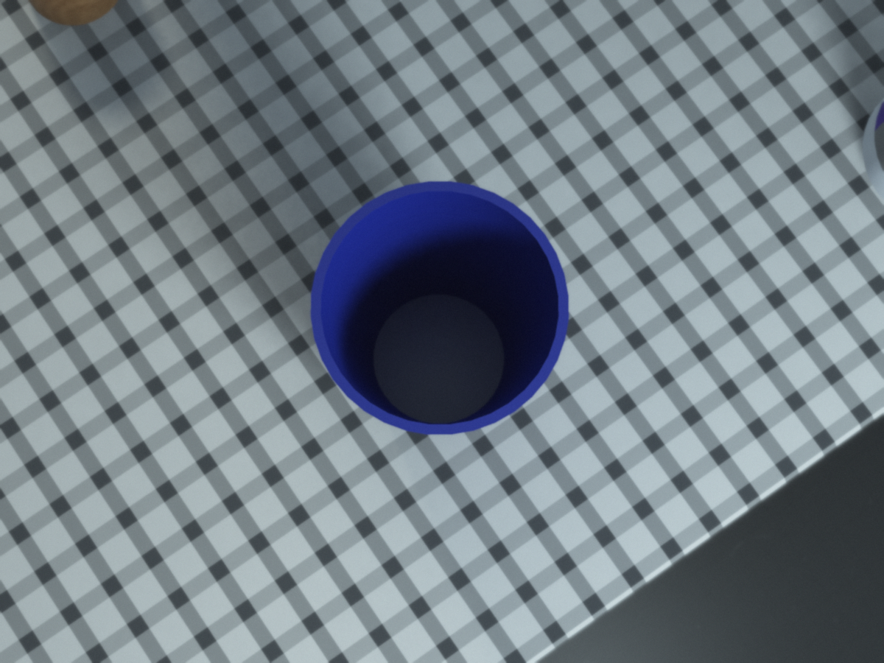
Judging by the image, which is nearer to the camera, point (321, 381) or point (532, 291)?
point (532, 291)

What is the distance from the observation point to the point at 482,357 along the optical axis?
0.52 m

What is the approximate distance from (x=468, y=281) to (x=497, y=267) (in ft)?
0.10

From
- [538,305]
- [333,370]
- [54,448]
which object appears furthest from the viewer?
[54,448]

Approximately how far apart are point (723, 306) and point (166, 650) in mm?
232

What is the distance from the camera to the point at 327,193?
534mm

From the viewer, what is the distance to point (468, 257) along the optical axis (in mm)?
480

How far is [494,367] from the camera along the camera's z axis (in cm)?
51.9

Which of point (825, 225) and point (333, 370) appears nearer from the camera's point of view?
point (333, 370)

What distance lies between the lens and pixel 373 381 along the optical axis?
0.51 meters

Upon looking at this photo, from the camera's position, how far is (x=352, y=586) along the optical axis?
20.07 inches

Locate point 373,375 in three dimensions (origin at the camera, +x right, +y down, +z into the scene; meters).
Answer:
(-0.024, 0.015, 0.510)

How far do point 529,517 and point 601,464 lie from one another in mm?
32

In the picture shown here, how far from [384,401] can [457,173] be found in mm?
95

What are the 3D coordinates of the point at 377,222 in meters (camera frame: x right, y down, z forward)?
(-0.019, -0.033, 0.437)

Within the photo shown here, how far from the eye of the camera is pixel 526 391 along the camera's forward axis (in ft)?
1.37

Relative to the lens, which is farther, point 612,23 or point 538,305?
point 612,23

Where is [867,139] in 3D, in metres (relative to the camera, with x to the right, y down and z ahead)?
(0.156, -0.070, 0.532)

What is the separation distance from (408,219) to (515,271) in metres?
0.04

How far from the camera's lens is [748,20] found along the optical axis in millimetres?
547

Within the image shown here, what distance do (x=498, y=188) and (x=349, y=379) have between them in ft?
0.44

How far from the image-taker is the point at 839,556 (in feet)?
4.56

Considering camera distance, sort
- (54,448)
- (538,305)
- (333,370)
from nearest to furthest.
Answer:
(333,370) < (538,305) < (54,448)
